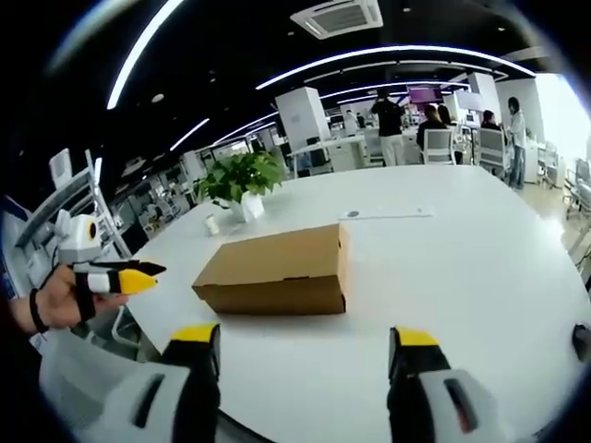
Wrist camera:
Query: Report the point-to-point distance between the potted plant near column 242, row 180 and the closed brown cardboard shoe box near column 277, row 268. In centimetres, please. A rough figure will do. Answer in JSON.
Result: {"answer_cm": 52}
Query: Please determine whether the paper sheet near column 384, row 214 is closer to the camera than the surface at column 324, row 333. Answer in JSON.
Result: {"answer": false}
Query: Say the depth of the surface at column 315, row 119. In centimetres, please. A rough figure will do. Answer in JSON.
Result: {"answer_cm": 468}
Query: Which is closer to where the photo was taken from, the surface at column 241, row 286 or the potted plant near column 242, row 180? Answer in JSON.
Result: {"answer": "surface at column 241, row 286"}
